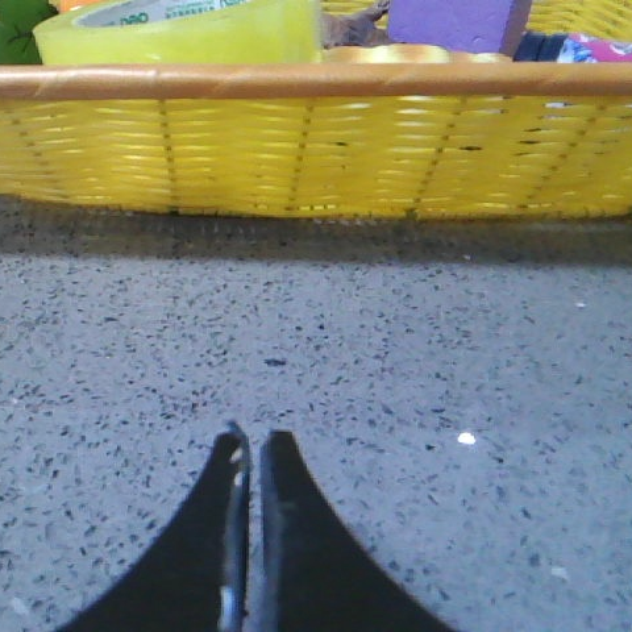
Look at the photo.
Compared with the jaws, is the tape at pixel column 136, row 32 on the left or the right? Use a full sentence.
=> In the photo, the tape at pixel column 136, row 32 is found to the left of the gripper.
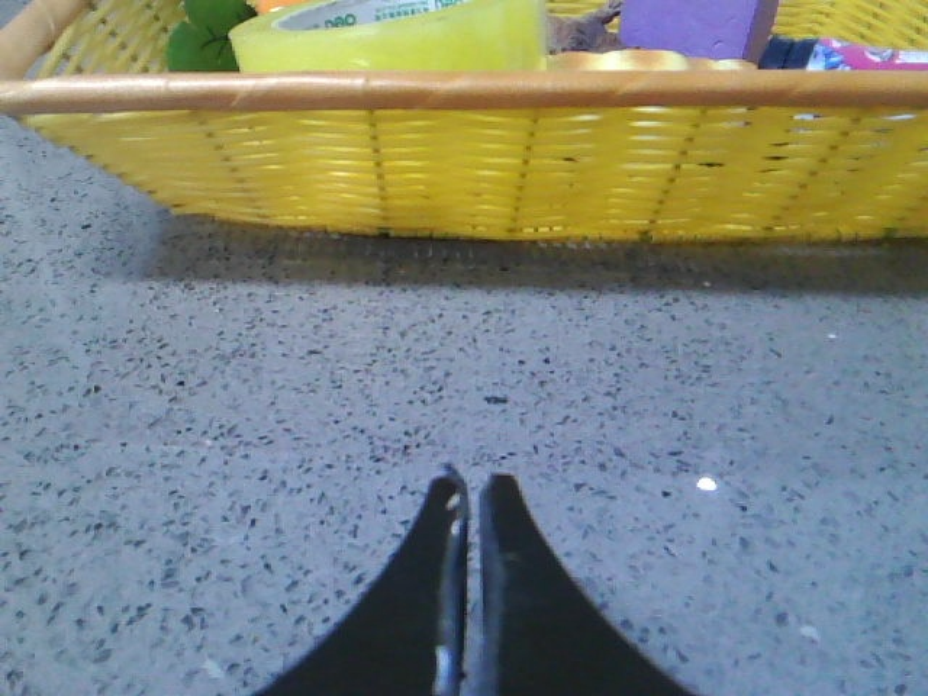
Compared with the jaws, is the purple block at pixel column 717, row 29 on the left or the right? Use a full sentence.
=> In the photo, the purple block at pixel column 717, row 29 is found to the right of the gripper.
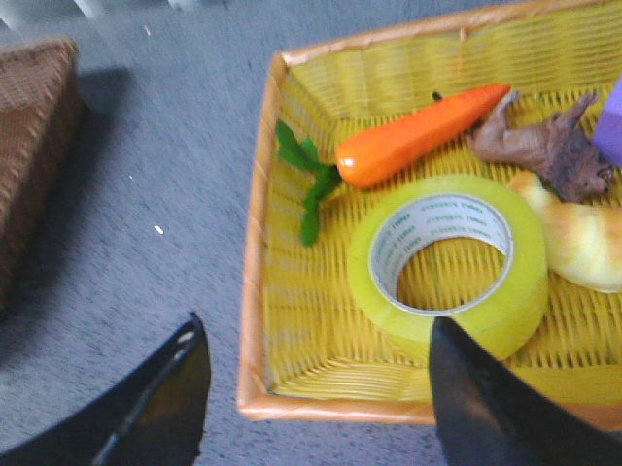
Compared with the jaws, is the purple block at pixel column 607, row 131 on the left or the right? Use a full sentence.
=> In the photo, the purple block at pixel column 607, row 131 is found to the right of the gripper.
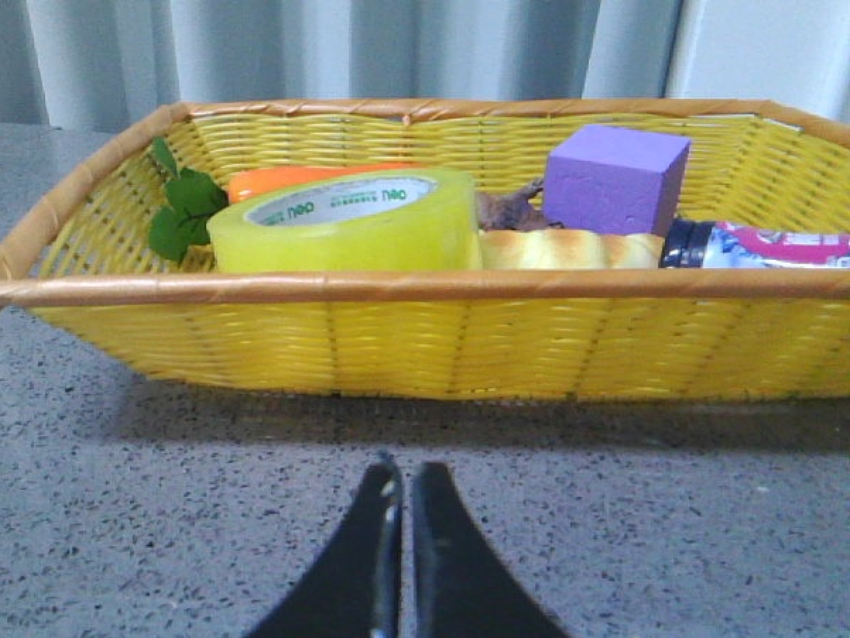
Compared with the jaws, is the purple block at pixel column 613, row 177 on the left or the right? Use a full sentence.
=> In the photo, the purple block at pixel column 613, row 177 is found to the right of the gripper.
